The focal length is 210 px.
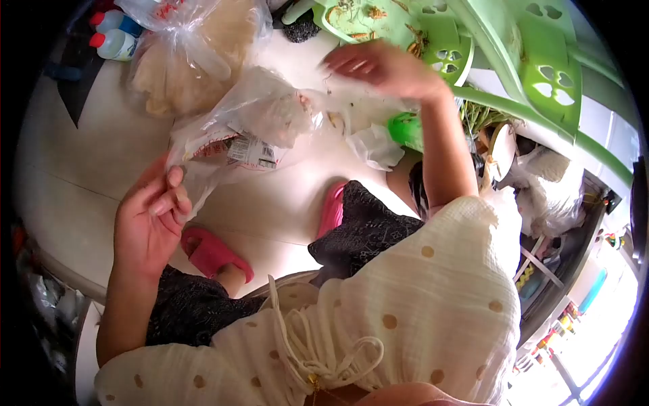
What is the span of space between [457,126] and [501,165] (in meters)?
0.481

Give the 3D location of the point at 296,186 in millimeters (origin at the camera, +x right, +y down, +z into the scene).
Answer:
(-87, -60, 547)

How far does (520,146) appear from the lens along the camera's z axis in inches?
21.11

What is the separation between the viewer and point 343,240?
0.282 m

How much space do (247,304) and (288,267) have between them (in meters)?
0.273

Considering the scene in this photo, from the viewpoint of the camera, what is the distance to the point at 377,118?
1.710 ft

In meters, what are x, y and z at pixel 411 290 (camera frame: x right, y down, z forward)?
(0.075, 0.074, 0.167)

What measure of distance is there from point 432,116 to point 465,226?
0.134 m

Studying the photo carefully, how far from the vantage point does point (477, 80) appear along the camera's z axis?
0.380 m

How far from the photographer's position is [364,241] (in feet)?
0.861

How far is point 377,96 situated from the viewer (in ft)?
1.610

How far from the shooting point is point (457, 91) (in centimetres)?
33.4

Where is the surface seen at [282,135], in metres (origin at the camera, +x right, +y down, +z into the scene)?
(-0.074, -0.117, 0.313)

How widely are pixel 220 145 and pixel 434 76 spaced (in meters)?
0.407

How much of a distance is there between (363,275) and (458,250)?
0.336 feet

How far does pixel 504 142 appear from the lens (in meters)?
0.452

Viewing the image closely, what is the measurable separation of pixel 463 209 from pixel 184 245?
0.613 m

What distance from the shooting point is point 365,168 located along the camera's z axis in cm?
58.8
